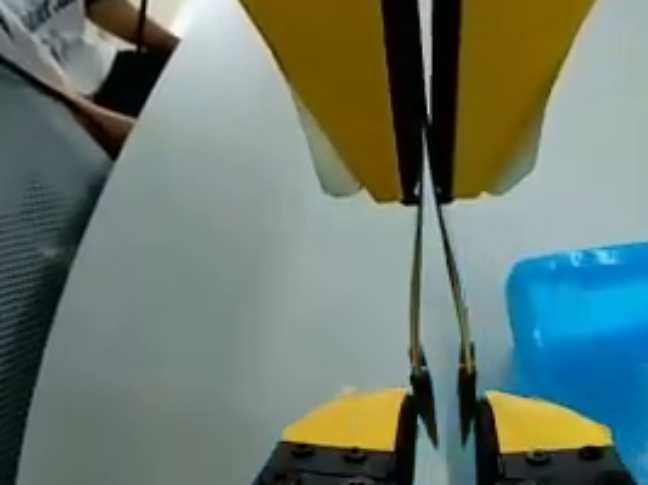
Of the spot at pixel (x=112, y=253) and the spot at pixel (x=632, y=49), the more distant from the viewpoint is the spot at pixel (x=632, y=49).
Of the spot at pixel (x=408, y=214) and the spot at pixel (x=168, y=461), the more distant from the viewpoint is the spot at pixel (x=408, y=214).
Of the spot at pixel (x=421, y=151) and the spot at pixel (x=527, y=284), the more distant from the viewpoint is the spot at pixel (x=527, y=284).
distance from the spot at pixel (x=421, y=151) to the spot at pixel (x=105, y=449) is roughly 19.5 centimetres
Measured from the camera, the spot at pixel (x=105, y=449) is 19.2 centimetres away.
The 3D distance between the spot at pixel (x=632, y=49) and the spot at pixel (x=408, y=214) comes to 23.5 centimetres.
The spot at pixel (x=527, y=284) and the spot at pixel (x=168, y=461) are 15.2 centimetres apart.
